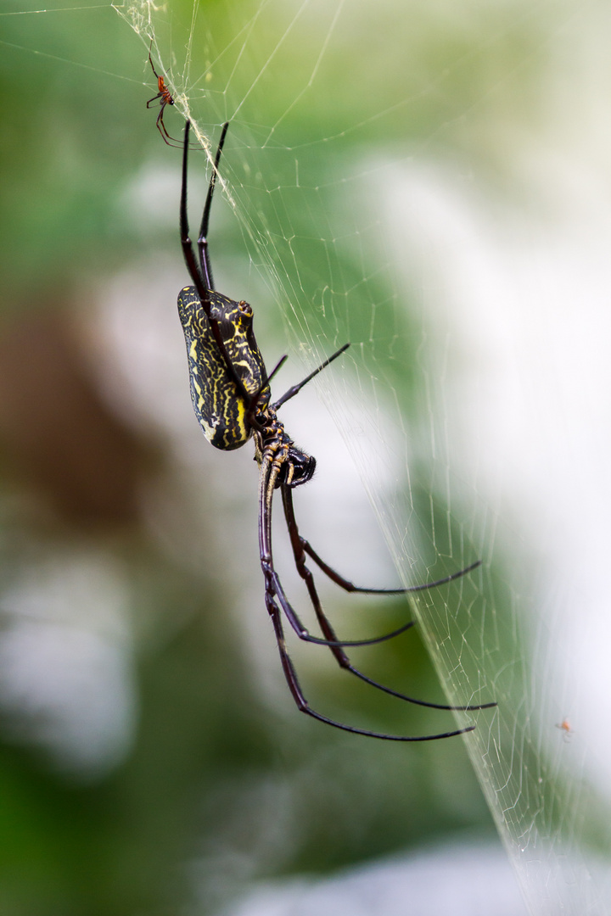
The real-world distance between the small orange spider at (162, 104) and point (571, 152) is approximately 0.08m.
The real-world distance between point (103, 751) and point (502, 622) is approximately 0.11m.
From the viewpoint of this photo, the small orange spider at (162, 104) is 0.14m away.
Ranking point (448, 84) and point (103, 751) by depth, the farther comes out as point (103, 751).
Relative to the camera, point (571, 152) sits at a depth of 0.09m.
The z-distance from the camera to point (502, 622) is 0.15m.
